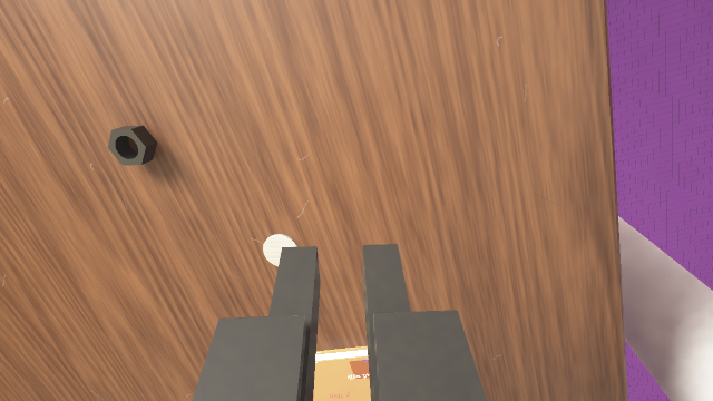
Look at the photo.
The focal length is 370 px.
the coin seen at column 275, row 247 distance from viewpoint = 8 inches
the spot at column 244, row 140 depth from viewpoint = 8 inches
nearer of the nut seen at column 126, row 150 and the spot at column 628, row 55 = the nut seen at column 126, row 150
